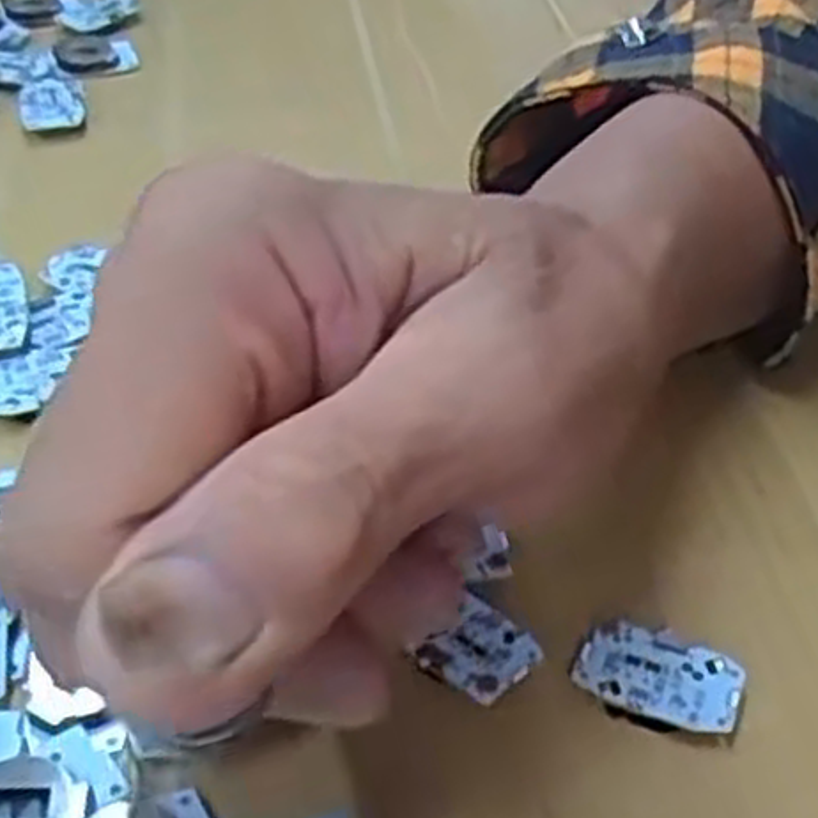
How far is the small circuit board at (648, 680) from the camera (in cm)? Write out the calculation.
Opposite edges: (578, 649), (742, 710)
True span ≈ 3.3 cm
Apparent span = √((742 − 578)² + (710 − 649)²) = 175 px
Focal length ≈ 1250 px
Distance from the camera = focal length × true span ÷ apparent span = 1250 × 3.3 ÷ 175 = 23.6 cm
